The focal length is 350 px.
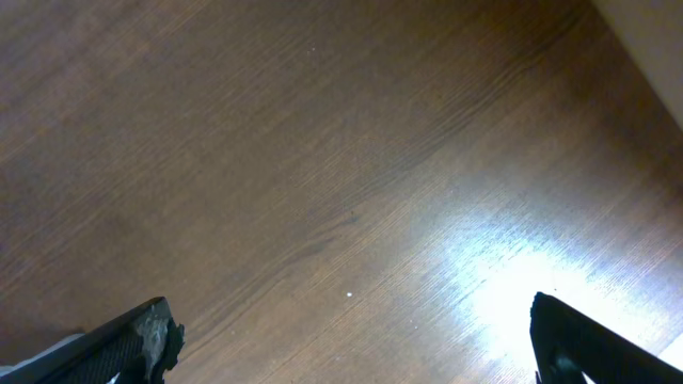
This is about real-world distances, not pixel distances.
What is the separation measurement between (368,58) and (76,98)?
30.6cm

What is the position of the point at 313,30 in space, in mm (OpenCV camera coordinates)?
(-27, -173, 372)

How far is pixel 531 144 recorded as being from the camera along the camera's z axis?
1.313 ft

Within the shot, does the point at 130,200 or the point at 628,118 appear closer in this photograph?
the point at 130,200

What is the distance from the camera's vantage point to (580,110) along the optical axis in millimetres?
405

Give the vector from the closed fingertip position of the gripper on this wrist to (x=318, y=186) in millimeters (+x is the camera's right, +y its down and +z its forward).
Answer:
(-21, -40, 282)

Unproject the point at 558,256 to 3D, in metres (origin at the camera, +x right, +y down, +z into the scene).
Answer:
(0.261, 0.078, 0.407)

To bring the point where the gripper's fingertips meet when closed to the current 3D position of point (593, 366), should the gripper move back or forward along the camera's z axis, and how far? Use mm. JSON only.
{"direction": "back", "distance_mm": 28}

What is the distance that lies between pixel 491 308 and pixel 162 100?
43.0 cm

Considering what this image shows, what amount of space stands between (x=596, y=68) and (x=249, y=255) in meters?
0.46

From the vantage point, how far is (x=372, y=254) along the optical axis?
0.38m

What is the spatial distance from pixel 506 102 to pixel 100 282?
48.3 cm

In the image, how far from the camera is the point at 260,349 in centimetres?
37.4

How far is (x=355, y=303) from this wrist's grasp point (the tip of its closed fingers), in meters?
0.30

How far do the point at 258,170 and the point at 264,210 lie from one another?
0.143 feet

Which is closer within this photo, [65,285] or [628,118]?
[65,285]

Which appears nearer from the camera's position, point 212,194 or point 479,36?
point 212,194

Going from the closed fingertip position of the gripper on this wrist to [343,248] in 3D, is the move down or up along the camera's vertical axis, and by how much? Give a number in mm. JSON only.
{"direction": "down", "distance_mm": 28}

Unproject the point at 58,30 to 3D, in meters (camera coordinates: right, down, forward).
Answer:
(-0.284, -0.163, 0.347)

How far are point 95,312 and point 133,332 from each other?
35.8cm

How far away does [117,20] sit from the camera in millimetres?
353

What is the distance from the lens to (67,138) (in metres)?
0.35

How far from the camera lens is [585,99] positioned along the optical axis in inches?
15.96

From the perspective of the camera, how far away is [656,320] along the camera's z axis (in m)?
0.42

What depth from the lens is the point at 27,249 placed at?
0.35 m
